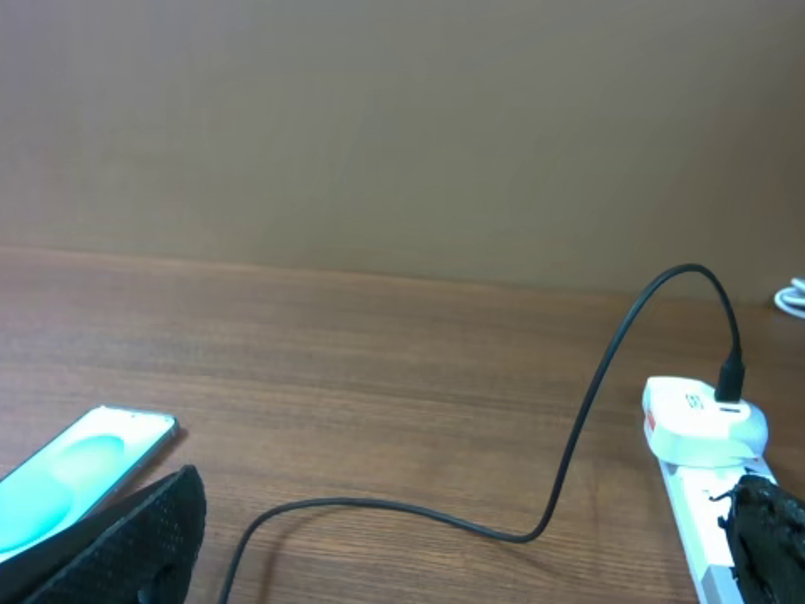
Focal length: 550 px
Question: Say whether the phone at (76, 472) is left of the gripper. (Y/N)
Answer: Y

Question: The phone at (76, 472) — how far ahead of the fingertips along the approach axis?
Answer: roughly 184 mm

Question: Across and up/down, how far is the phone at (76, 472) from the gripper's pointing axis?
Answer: left 242 mm / down 163 mm

